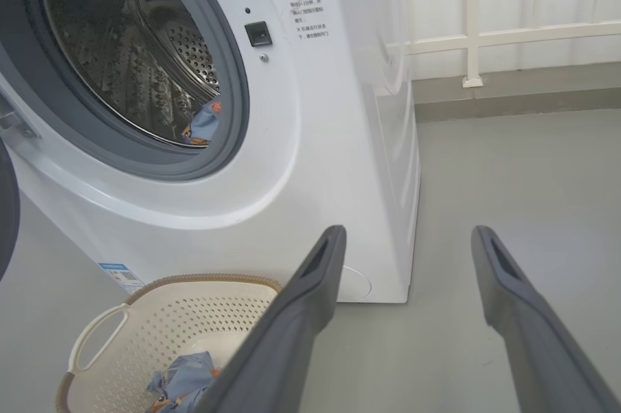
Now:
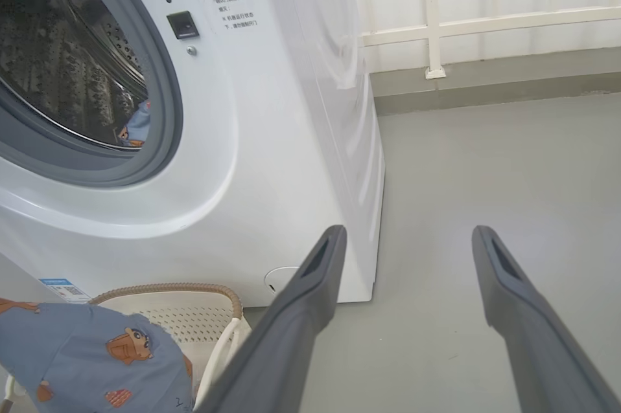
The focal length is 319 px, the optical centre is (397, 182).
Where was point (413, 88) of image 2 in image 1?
[450, 96]
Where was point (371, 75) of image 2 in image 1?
[413, 82]
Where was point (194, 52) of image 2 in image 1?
[266, 58]
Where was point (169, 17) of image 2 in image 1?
[246, 26]
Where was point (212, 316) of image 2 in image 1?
[256, 307]
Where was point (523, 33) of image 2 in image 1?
[563, 44]
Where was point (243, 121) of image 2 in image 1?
[305, 123]
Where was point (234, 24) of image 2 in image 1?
[307, 35]
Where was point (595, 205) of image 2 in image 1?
out of view
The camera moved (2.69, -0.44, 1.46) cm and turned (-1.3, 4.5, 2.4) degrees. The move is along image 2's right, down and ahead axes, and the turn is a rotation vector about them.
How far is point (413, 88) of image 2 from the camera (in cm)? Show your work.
In image 1: (450, 96)
Lens distortion: small
With the camera's turn undone = (450, 96) rotated by (1.3, -4.5, -2.4) degrees = (421, 87)
Shift in x = 421 - 413 = 8 px, too small to triangulate
Depth by eye ≈ 102.7 cm
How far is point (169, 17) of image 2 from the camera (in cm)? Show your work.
In image 1: (246, 26)
Lens distortion: too large to triangulate
Depth by eye ≈ 27.5 cm
